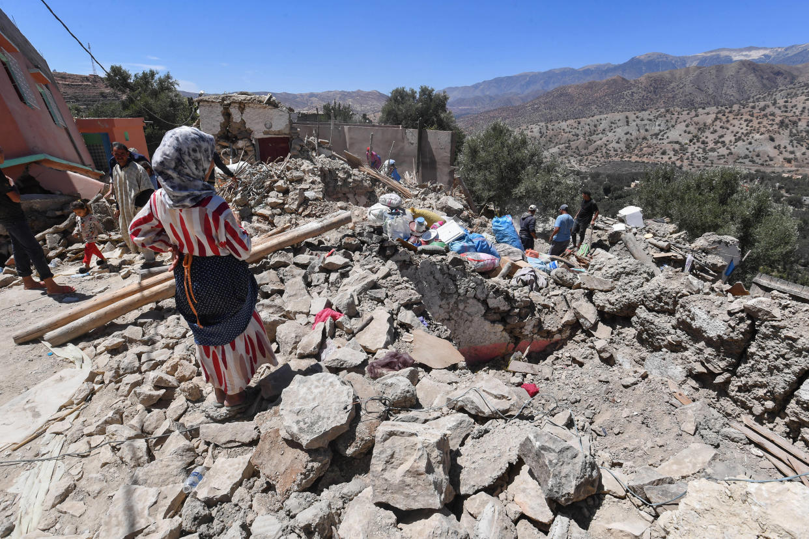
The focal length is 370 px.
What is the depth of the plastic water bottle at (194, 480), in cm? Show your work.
Endpoints: (204, 466), (183, 491)
Actual size ≈ 16.9 cm
Apparent size = √((204 − 183)² + (491 − 466)²) = 33 px
Depth = focal length × actual size ÷ apparent size = 370 × 16.9 ÷ 33 = 189.5 cm
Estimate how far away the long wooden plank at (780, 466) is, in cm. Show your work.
Endpoints: (765, 452), (792, 476)
Actual size ≈ 27.2 cm
Apparent size = √((792 − 765)² + (476 − 452)²) = 36 px
Depth = focal length × actual size ÷ apparent size = 370 × 27.2 ÷ 36 = 279.6 cm
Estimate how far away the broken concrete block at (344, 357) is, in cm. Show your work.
Endpoints: (324, 358), (367, 358)
Actual size ≈ 29.7 cm
Apparent size = 367 − 324 = 43 px
Depth = focal length × actual size ÷ apparent size = 370 × 29.7 ÷ 43 = 255.6 cm
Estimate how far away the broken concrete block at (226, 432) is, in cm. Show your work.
Endpoints: (199, 436), (259, 433)
Actual size ≈ 33.8 cm
Apparent size = √((259 − 199)² + (436 − 433)²) = 60 px
Depth = focal length × actual size ÷ apparent size = 370 × 33.8 ÷ 60 = 208.4 cm
